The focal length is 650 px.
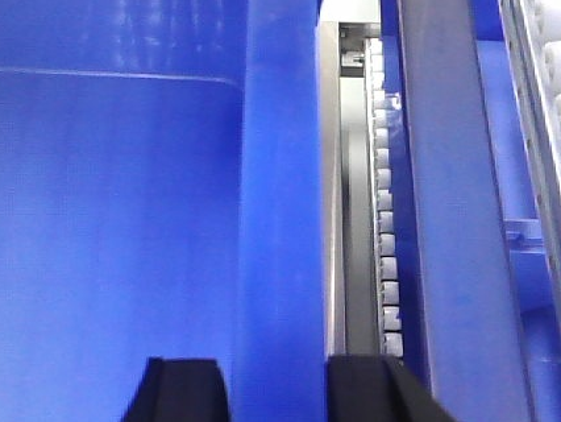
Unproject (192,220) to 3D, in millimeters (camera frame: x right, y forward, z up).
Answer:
(-39, 290, -4)

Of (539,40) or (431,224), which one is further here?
(539,40)

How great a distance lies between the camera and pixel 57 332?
0.27m

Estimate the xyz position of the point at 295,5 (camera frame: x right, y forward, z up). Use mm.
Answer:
(4, 170, 53)

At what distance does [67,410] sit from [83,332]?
0.03 meters

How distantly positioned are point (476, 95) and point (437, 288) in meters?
0.11

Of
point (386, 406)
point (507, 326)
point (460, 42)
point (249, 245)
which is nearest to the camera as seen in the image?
point (386, 406)

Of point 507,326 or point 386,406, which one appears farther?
point 507,326

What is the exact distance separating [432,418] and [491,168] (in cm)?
22.5

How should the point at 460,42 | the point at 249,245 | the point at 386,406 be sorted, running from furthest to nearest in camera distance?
the point at 460,42 > the point at 249,245 > the point at 386,406

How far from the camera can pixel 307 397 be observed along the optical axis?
105 millimetres

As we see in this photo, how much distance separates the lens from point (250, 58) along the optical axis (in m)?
0.17

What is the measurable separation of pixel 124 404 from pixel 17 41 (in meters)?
0.17

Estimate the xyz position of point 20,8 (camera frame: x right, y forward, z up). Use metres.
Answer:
(-0.113, 0.284, 0.088)

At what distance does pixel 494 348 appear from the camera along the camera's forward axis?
255mm

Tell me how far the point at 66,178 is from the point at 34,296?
0.183ft

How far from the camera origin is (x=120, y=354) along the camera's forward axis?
0.26 m

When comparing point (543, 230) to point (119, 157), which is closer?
point (119, 157)

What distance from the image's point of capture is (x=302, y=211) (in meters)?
0.14

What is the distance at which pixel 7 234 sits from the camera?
11.19 inches

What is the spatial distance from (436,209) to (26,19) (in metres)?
0.20

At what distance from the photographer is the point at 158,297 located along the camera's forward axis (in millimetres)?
276

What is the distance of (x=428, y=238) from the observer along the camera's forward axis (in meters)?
0.28
